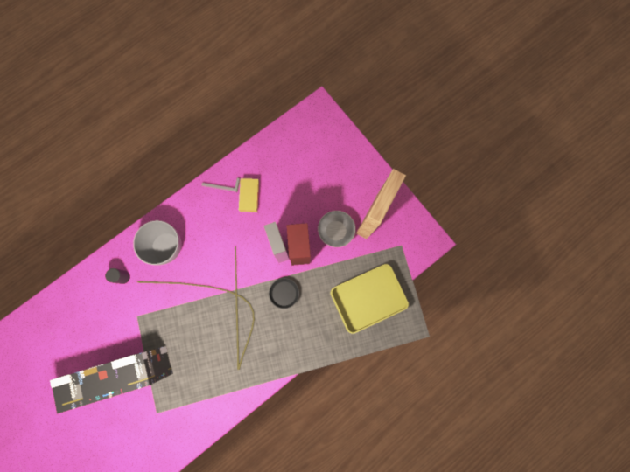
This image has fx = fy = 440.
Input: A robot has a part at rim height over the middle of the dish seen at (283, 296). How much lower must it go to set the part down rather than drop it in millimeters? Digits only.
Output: 12
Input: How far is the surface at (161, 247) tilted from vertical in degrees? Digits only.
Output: 90
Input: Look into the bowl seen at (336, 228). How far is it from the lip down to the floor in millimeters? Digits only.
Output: 24
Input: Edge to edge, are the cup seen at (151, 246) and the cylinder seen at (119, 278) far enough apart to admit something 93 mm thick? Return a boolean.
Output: false
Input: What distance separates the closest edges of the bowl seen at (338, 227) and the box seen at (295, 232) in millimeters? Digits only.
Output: 25
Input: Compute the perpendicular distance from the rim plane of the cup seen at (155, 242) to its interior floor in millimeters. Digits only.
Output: 71
